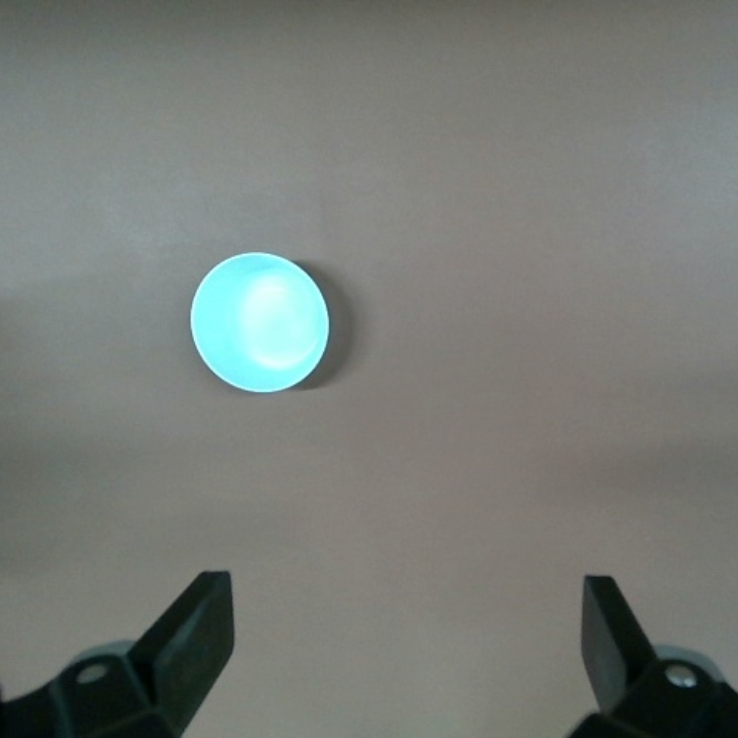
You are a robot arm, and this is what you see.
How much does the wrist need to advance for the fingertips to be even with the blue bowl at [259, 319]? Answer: 0.393 meters
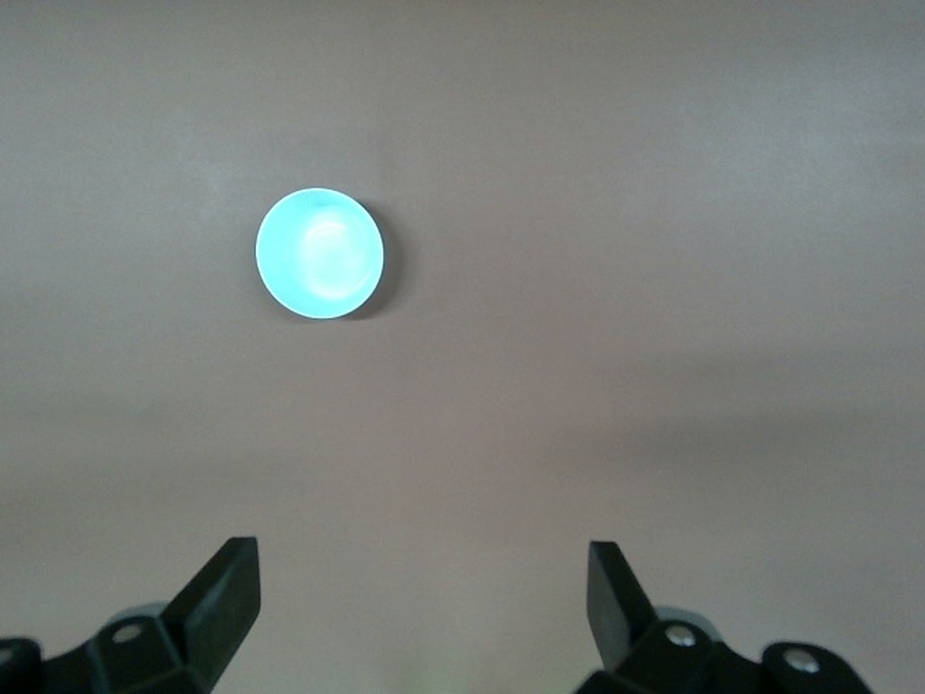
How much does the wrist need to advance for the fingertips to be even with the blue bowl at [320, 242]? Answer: 0.408 meters
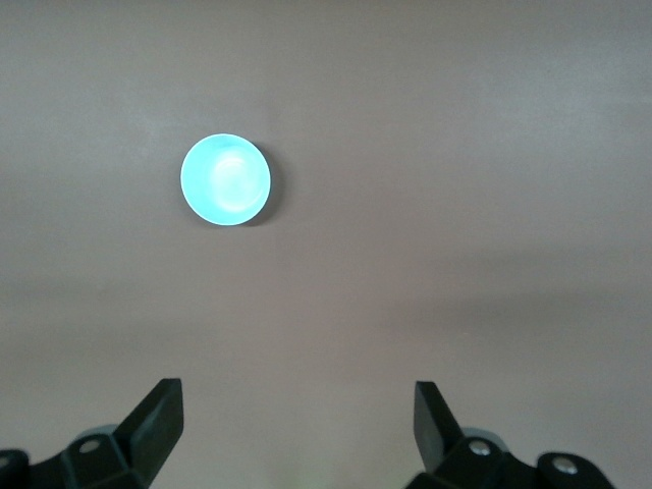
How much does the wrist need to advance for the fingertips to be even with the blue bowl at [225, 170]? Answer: 0.409 meters
